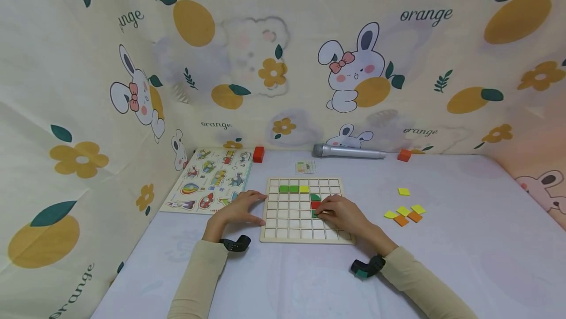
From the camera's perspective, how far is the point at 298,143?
0.722 meters

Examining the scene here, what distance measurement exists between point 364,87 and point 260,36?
0.275 m

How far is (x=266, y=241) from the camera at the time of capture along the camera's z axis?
0.500 metres

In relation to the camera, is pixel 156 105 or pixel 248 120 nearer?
pixel 156 105

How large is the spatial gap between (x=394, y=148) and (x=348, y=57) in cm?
38.7

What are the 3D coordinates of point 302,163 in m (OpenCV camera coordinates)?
(0.064, 0.014, 0.705)

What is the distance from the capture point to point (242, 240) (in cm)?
46.2

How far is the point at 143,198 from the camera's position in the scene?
485mm

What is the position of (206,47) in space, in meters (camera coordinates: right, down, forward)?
(-0.169, -0.276, 0.466)

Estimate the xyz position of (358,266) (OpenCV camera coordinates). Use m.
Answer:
(0.152, 0.238, 0.430)

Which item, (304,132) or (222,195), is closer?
(222,195)

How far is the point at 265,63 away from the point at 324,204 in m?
0.392

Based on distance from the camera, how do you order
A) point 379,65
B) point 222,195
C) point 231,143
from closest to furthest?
point 379,65 → point 222,195 → point 231,143

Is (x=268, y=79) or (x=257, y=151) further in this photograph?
(x=257, y=151)

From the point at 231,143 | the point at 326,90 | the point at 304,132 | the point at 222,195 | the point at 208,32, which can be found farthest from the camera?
the point at 231,143

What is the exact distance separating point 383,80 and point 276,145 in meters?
0.377

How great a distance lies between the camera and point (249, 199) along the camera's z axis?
530 millimetres

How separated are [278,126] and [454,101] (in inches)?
18.56

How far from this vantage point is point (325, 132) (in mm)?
671

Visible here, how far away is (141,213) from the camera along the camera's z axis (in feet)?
1.622

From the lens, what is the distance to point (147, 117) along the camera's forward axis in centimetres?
45.1

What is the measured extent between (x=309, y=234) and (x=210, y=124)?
18.22 inches

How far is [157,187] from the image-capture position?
1.787 feet
